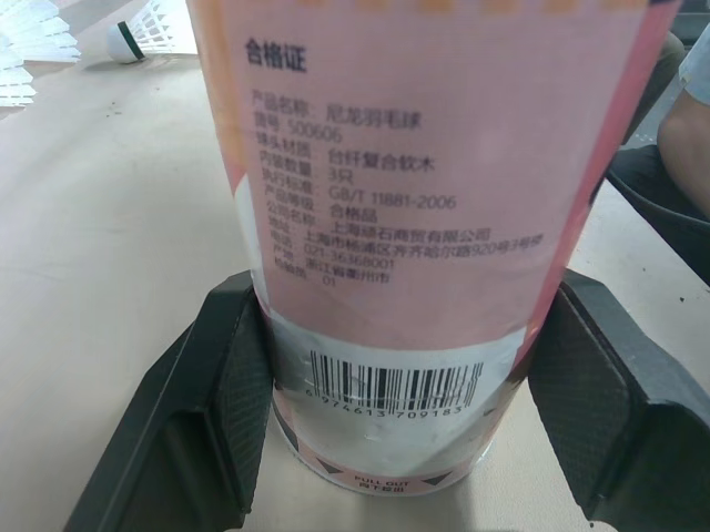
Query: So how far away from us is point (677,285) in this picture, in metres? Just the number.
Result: 0.14
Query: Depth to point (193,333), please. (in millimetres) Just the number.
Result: 66
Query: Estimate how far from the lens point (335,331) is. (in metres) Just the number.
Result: 0.06
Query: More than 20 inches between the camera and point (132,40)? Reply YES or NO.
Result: NO
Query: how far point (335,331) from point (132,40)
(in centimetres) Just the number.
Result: 31
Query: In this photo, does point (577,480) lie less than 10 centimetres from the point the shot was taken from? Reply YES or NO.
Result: YES
